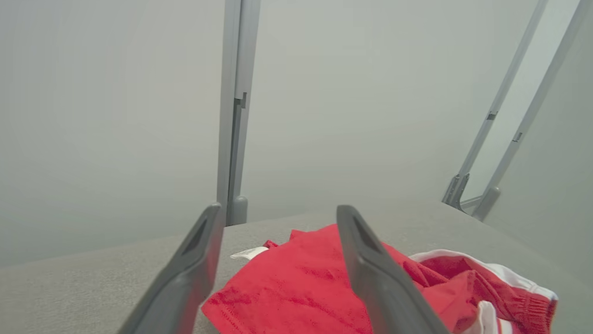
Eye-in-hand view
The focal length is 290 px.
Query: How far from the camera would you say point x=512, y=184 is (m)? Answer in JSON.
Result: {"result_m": 1.081}
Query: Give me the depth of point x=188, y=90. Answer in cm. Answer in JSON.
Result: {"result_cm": 55.6}
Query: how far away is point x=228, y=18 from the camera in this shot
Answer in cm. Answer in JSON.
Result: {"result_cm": 53.8}
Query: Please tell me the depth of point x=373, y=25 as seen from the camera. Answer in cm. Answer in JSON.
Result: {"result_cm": 71.5}
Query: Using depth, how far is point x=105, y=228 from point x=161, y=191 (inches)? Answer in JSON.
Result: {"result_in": 5.3}
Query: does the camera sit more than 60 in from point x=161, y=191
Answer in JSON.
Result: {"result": false}
